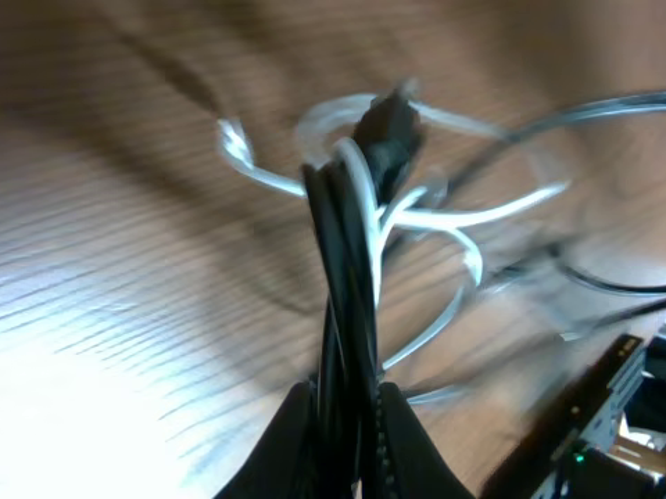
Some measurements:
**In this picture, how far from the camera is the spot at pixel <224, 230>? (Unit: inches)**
Approximately 7.3in

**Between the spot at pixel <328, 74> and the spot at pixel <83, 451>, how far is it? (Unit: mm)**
Approximately 182mm

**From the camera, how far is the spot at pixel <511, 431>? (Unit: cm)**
Approximately 37.9cm

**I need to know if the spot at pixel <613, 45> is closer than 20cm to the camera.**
No

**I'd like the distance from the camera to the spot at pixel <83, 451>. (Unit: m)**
Approximately 0.166m

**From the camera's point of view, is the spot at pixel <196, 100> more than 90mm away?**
Yes

